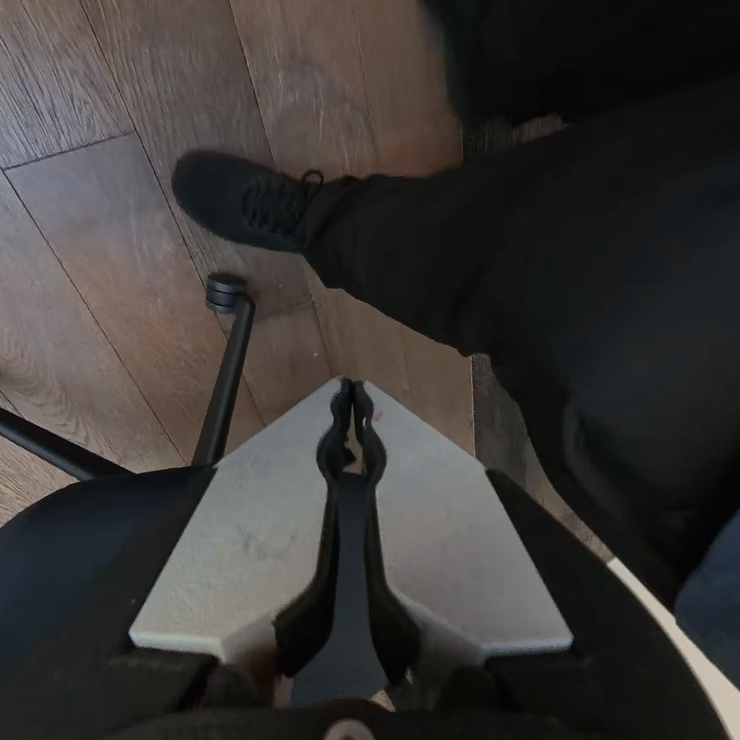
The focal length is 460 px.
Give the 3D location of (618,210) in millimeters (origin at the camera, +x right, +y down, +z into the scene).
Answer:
(130, -81, 265)

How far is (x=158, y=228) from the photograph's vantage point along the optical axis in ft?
2.254

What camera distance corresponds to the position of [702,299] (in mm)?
218

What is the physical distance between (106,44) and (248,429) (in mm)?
594

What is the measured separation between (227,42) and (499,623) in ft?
2.495

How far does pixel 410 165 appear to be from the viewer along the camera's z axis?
2.745 ft

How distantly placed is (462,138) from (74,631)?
92.9 cm

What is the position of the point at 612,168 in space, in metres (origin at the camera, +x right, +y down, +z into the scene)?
(0.134, -0.109, 0.283)

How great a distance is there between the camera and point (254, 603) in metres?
0.065

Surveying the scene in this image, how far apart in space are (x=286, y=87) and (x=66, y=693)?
0.778 metres

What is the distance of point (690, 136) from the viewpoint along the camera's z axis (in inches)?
10.07

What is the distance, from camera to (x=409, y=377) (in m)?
1.046

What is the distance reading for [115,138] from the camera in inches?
24.58

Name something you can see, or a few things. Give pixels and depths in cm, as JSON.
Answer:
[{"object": "black office chair", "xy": [59, 562], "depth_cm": 32.3}, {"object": "wooden floor", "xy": [41, 113], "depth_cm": 58.1}]

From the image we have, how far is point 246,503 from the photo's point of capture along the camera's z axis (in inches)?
3.29
